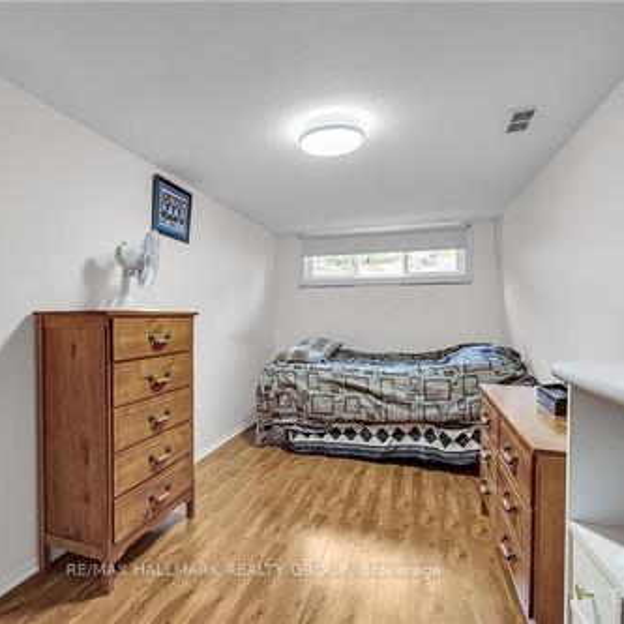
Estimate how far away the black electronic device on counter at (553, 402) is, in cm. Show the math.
Edges: (554, 383), (554, 416)
Physical size ≈ 14.4 cm
Size in the image = 416 − 383 = 33 px
Focal length ≈ 410 px
Distance from the camera = focal length × physical size ÷ size in the image = 410 × 14.4 ÷ 33 = 178.9 cm
